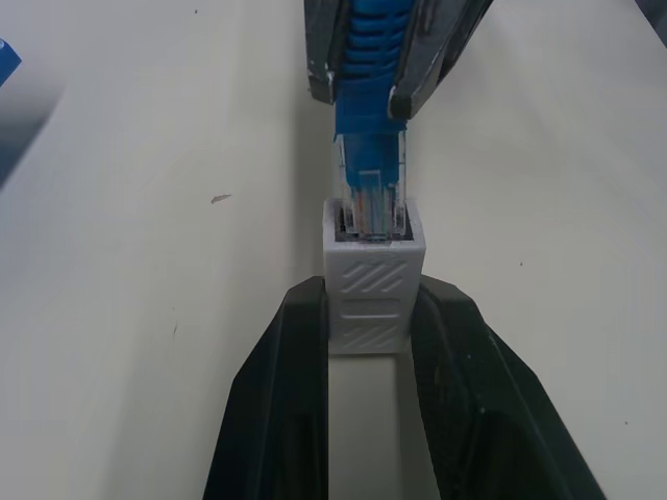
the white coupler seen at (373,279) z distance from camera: 0.083 m
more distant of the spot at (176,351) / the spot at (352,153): The spot at (176,351)
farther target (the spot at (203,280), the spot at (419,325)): The spot at (203,280)
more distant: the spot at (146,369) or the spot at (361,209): The spot at (146,369)
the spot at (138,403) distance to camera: 0.095 m
